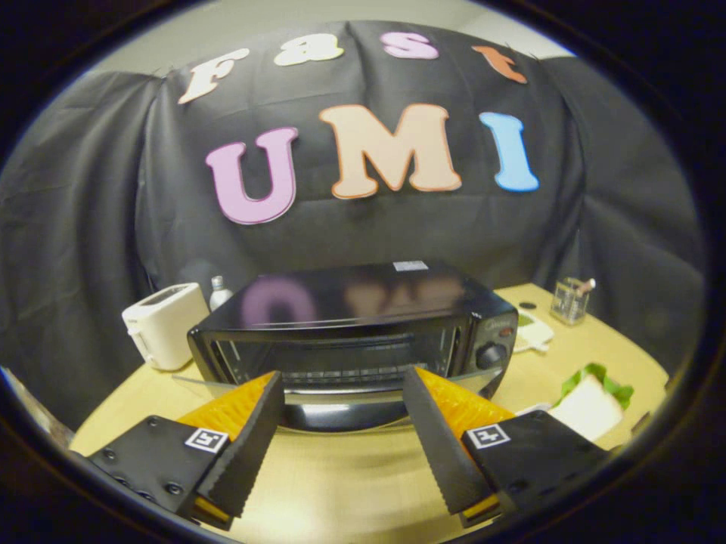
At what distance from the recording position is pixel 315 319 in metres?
0.208

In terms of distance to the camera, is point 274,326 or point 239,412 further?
point 274,326

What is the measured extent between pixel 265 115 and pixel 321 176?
29.9 cm

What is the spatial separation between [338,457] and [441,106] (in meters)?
0.920

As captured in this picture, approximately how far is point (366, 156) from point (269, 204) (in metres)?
0.303

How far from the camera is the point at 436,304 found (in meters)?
0.222

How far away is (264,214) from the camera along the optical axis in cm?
64.2

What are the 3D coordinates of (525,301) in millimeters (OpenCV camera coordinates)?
(464, 91, 592)

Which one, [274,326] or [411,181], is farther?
[411,181]

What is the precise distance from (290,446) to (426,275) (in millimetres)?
313

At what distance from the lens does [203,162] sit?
0.582m

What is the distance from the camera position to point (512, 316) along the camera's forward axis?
197 mm

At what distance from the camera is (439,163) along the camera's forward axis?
1.960 feet

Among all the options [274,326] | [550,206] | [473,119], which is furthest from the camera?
[550,206]

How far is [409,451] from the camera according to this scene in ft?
0.713

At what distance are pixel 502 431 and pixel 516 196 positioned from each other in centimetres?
78.5

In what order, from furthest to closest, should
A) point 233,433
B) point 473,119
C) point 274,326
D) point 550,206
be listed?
1. point 550,206
2. point 473,119
3. point 274,326
4. point 233,433

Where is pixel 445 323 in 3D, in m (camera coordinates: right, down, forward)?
(0.071, 0.049, 0.200)

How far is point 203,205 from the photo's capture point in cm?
62.5

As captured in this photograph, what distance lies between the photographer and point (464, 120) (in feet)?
1.845

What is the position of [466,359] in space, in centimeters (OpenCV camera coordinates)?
(10.0, 9.4, 21.0)

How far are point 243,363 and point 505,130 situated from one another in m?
0.940

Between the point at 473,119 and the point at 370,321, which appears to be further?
the point at 473,119
